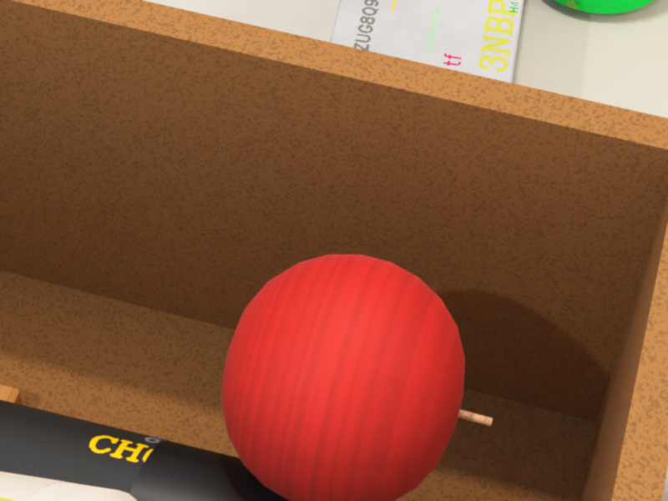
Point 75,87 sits fifty-four centimetres from the camera.
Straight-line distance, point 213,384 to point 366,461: nineteen centimetres.
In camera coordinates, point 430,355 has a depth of forty-four centimetres.
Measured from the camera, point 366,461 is forty-four centimetres away.
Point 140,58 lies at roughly fifty-one centimetres from the camera.
